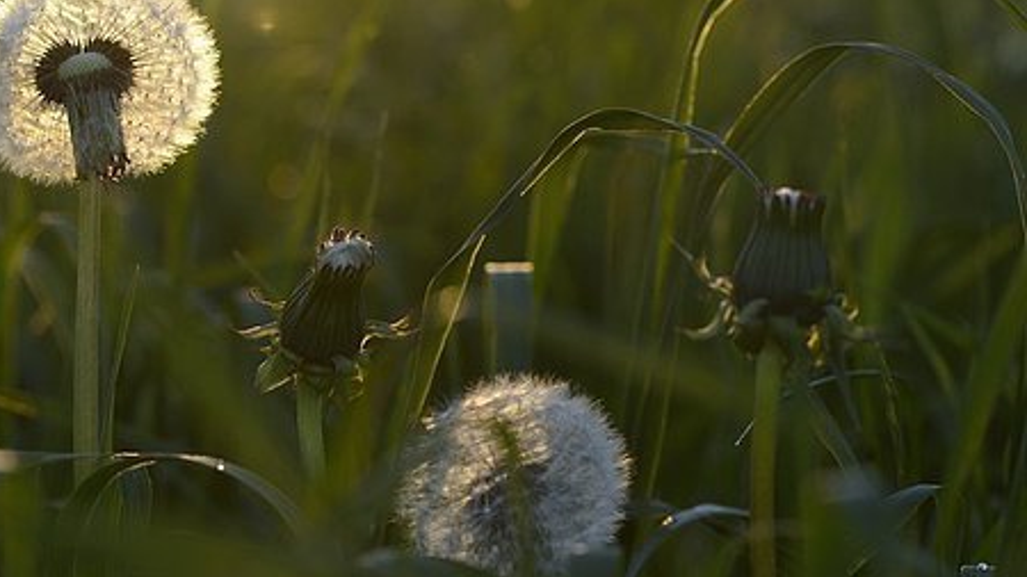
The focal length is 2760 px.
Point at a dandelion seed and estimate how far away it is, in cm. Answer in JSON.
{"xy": [87, 76], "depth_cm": 47.8}
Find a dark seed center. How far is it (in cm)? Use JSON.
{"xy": [78, 76], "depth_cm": 47.7}
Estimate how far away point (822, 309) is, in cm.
44.5
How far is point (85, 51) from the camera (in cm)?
48.4
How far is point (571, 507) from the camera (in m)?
0.444
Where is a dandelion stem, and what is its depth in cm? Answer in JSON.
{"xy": [87, 334], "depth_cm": 46.0}
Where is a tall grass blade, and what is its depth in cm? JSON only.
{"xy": [500, 208], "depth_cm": 45.5}
